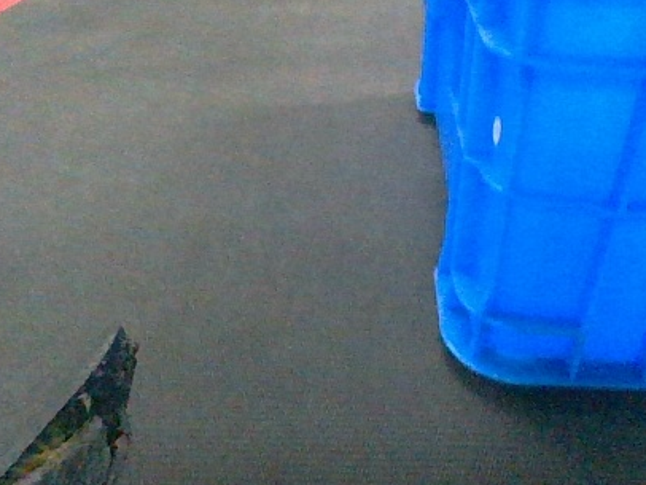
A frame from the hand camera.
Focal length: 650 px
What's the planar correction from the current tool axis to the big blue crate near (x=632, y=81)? In its own frame, the gripper should go toward the big blue crate near (x=632, y=81) by 7.5 cm to the right and 0.6 cm up.
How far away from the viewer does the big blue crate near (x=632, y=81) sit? The distance from the camera to the big blue crate near (x=632, y=81) is 19.0 cm.
